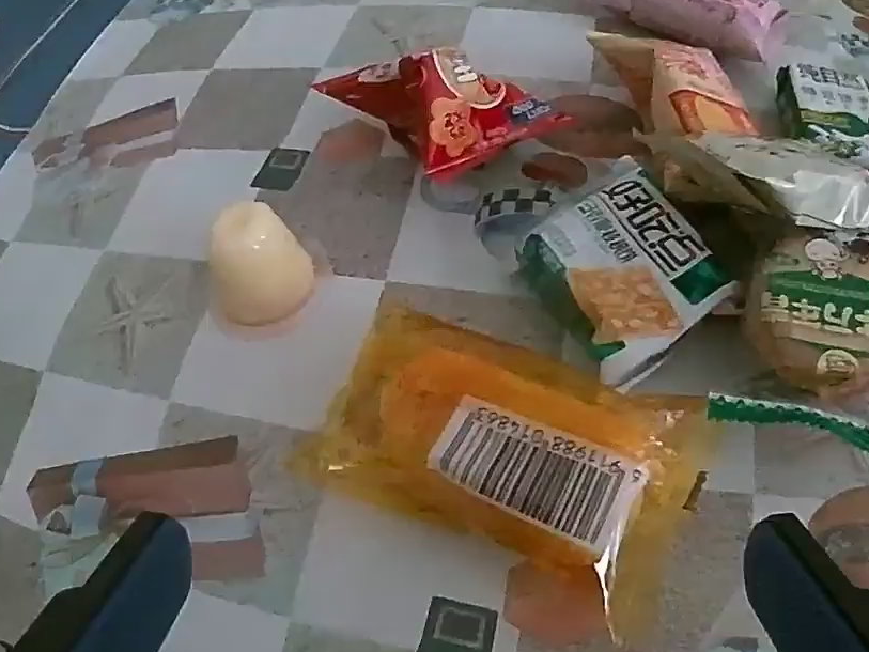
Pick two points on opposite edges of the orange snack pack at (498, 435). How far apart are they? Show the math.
Actual span: about 9.8 cm
Opposite edges: (358, 360), (674, 530)
Apparent span = sqrt((674 - 358)^2 + (530 - 360)^2) = 359 px
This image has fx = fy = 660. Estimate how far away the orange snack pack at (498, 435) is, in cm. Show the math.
Distance from the camera = focal length * actual span / apparent span = 660 * 9.8 / 359 = 18.0 cm
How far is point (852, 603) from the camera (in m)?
0.072
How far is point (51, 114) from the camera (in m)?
0.321
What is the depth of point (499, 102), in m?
0.238
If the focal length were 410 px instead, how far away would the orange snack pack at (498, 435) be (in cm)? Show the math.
Distance from the camera = focal length * actual span / apparent span = 410 * 9.8 / 359 = 11.2 cm
